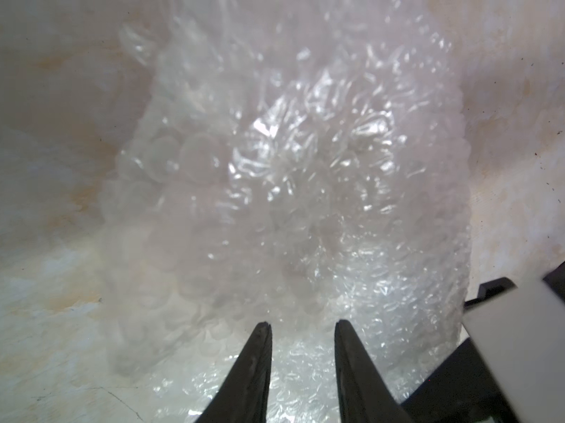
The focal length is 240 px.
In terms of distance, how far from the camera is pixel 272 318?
19.9 cm

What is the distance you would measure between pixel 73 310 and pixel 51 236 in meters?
0.045

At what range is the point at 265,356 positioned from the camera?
85mm

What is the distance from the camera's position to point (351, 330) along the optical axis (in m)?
0.086

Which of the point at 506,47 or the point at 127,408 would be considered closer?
the point at 127,408

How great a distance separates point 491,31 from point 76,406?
46.6 cm

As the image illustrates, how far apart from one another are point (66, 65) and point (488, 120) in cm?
36.4

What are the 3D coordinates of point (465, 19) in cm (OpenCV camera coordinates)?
(18.1, -17.8, 21.6)

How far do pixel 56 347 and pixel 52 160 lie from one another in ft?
0.350

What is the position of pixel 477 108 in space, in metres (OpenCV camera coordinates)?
(0.210, -0.104, 0.236)

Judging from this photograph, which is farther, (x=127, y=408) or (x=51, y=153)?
(x=127, y=408)

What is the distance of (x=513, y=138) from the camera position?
10.24 inches

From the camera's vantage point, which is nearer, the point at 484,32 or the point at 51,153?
the point at 51,153

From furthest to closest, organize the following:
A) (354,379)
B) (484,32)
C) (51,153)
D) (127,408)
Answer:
(484,32) → (127,408) → (51,153) → (354,379)

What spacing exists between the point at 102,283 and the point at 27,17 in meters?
0.143

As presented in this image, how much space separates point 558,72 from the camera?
0.269 meters

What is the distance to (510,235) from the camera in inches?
11.09

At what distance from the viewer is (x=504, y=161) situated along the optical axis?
10.25 inches

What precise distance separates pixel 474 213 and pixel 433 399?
226 mm

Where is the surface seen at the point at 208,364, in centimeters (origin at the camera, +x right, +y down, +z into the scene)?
(-5.6, 11.0, 19.0)

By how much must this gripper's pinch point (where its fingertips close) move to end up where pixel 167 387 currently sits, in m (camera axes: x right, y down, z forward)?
(-0.090, 0.072, 0.086)

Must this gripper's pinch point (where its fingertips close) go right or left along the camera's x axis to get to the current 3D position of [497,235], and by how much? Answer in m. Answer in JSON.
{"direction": "right", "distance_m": 0.259}

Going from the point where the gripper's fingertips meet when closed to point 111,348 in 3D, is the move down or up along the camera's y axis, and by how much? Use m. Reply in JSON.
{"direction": "down", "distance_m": 0.036}

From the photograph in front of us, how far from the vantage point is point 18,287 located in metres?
0.148

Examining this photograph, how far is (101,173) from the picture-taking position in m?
0.151

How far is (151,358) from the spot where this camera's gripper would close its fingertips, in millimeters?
135

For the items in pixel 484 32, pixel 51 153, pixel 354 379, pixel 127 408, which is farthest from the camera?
pixel 484 32
